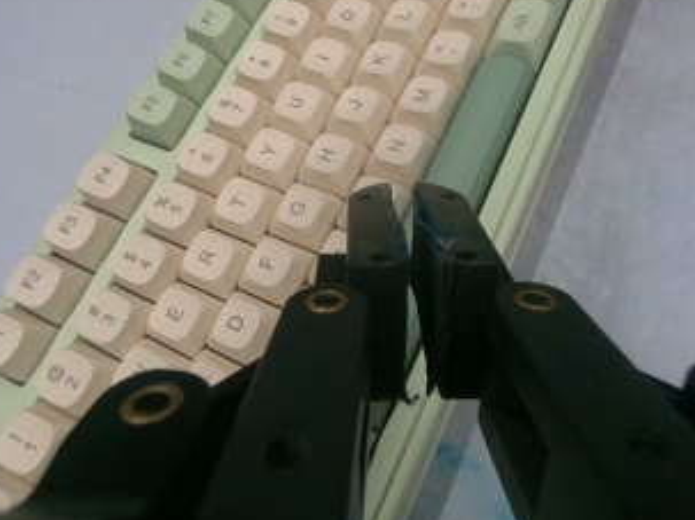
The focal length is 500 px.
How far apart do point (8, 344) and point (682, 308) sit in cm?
19.4

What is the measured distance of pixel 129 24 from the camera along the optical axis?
0.252 m

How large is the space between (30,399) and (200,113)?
0.338ft

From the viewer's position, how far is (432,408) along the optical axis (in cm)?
12.7

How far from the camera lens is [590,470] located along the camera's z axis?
0.049 metres

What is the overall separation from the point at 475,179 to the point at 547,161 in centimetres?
3.0

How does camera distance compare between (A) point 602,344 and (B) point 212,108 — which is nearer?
(A) point 602,344

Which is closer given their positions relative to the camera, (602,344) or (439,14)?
(602,344)

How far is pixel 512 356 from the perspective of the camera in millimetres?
70

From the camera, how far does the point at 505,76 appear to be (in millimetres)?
147

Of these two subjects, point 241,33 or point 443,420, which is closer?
point 443,420

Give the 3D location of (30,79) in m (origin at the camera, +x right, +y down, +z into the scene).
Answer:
(-0.157, -0.090, 0.256)

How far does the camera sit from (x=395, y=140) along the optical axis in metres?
0.147

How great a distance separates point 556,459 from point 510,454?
17 millimetres

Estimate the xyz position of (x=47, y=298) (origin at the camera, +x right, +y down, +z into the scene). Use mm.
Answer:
(-89, 12, 152)

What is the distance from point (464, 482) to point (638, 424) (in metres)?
0.093

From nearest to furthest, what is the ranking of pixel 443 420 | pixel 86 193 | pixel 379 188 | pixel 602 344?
pixel 602 344, pixel 379 188, pixel 443 420, pixel 86 193

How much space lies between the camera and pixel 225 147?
0.158 meters

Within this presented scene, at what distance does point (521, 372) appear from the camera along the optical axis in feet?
0.218

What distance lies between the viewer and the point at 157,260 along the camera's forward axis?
0.491 feet

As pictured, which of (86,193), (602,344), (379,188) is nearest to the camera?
(602,344)

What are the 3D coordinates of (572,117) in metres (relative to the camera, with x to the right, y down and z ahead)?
(0.077, -0.049, 0.167)
